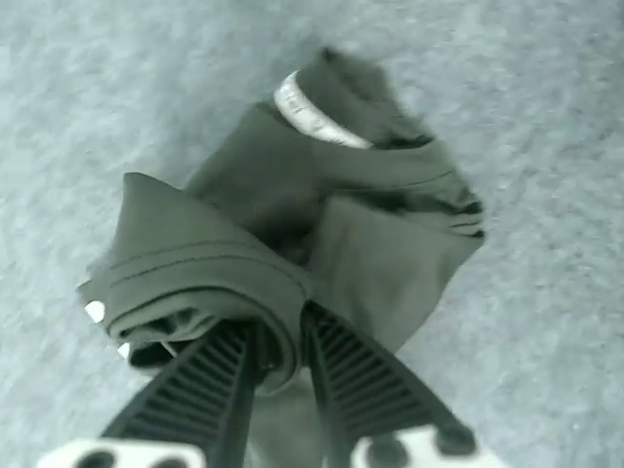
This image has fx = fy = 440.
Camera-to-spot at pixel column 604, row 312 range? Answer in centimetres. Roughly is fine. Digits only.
19

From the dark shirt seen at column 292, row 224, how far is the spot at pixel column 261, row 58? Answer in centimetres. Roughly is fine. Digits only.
8

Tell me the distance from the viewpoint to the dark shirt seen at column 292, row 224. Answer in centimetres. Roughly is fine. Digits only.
17

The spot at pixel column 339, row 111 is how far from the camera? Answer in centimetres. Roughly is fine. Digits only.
16

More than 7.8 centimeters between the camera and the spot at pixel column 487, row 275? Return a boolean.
true

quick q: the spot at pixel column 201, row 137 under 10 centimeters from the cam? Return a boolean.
false

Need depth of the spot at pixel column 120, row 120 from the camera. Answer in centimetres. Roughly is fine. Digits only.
20

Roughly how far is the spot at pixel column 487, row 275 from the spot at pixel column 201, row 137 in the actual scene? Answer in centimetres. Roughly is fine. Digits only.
14

